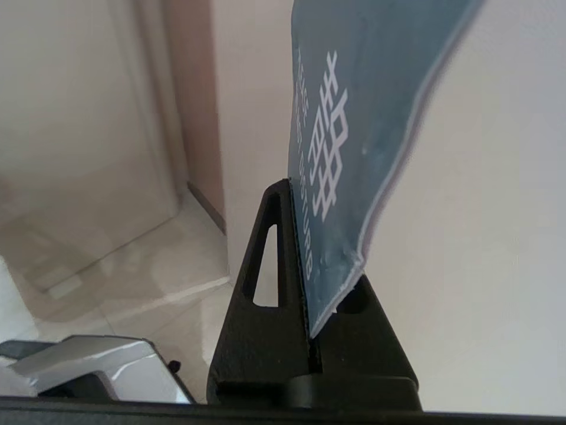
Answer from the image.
- At what distance from the camera does point (59, 175) appear?
1: 131.8 cm
2: 78.1 cm
- 2
- Which is farther away in this picture, point (44, 308) or point (433, 308)?
1: point (44, 308)
2: point (433, 308)
- 1
- which is deeper point (122, 32) or point (118, 144)
1: point (118, 144)
2: point (122, 32)
- 1
- Let me check the distance from point (122, 32) to point (433, 308).
1: 40.4 cm
2: 69.1 cm
3: 118.3 cm
- 2
- Estimate the camera's range to point (497, 399).
1: 22.1 cm
2: 44.7 cm
3: 182.5 cm
4: 90.3 cm
- 2
